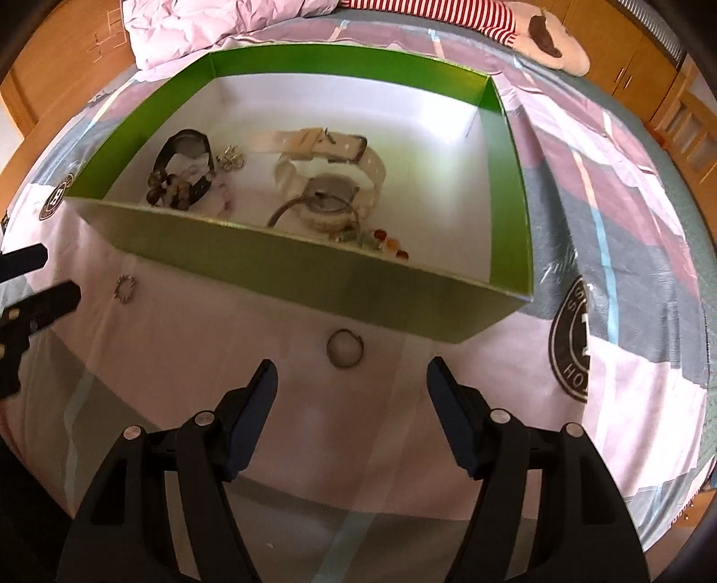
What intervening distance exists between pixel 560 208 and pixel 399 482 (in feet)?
0.730

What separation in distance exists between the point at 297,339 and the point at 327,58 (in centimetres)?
23.3

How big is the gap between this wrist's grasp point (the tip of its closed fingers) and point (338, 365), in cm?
1.6

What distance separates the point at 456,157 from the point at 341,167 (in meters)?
0.101

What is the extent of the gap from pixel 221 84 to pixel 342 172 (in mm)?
192

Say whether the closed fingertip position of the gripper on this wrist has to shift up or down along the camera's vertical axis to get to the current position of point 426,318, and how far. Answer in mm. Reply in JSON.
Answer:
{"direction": "up", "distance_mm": 25}

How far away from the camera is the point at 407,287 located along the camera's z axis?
0.098 meters

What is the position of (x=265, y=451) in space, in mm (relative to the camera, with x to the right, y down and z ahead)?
(-47, 83, 123)

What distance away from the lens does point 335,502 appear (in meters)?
0.114

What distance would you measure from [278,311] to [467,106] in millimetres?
230

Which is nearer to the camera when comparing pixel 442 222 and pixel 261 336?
pixel 261 336

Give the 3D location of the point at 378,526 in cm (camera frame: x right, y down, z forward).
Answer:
(1.3, 12.5, 10.8)

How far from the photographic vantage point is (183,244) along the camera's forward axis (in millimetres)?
117

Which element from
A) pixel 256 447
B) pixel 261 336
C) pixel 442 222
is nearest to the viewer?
pixel 256 447

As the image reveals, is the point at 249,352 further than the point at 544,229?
No

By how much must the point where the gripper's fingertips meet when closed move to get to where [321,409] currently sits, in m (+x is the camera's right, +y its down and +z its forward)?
(-0.018, 0.024, 0.004)

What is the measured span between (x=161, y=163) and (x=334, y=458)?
0.252 meters

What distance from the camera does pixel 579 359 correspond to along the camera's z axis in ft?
0.399

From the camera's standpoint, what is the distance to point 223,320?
0.487ft

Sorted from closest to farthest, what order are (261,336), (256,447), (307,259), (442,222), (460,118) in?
(307,259)
(256,447)
(261,336)
(442,222)
(460,118)

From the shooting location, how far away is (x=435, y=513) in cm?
11.1

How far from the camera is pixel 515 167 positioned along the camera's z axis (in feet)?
0.361

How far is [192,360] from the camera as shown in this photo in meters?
0.138

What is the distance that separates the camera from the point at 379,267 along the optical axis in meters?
0.090

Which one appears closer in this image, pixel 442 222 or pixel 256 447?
pixel 256 447

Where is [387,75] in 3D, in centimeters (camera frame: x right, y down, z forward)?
(2.9, -18.8, 18.3)

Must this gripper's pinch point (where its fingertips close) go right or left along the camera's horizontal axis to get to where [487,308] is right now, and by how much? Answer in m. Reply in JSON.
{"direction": "right", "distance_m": 0.050}
